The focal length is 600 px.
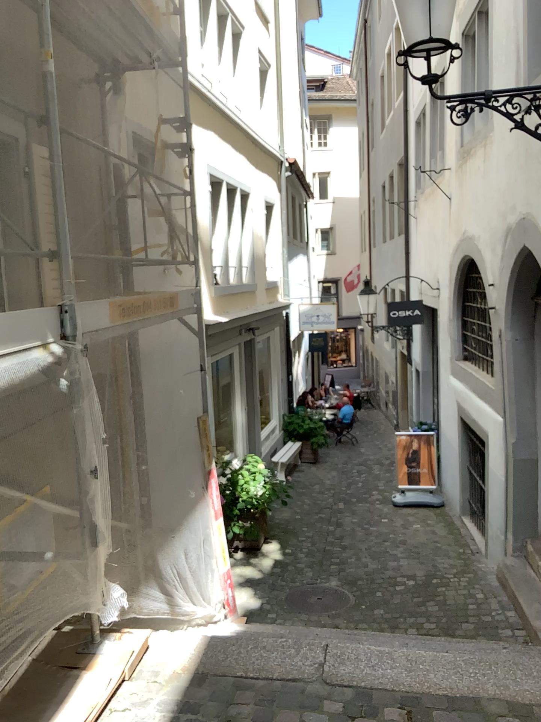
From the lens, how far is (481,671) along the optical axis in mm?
2672

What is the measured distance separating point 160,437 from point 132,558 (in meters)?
0.75

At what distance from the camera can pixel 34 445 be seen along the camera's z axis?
7.60 feet

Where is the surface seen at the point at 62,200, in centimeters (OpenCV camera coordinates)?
(-91, -69, 261)

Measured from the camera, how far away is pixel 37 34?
8.02 ft

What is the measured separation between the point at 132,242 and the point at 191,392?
1.22 meters

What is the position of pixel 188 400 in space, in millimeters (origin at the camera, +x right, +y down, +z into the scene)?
(-578, 290, 4191)

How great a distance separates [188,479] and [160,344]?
956 mm

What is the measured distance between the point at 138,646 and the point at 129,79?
3086 millimetres

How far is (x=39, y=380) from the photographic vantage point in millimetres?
2408

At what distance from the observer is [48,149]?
2.49m

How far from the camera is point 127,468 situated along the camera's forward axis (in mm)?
3412

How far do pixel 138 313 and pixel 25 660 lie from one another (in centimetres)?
198

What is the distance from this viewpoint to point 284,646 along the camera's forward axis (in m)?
2.95

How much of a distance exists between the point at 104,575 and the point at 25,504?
2.66ft

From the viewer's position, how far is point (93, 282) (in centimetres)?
294

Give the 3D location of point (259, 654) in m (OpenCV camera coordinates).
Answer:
(-0.06, 1.42, 2.88)

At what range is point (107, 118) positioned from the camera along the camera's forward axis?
3.15 meters
